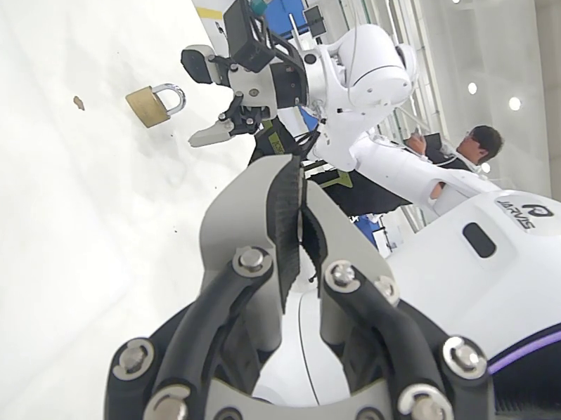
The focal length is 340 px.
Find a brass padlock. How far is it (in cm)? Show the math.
Pixel: (145, 100)
Edge pixels: (151, 87), (165, 121)
Apparent size = √((165 − 151)² + (121 − 87)²) = 37 px
Actual size ≈ 4.2 cm
Depth = focal length × actual size / apparent size = 340 × 4.2 / 37 = 38.6 cm
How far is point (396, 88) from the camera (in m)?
0.403
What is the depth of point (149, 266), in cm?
33.8
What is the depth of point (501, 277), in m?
0.370
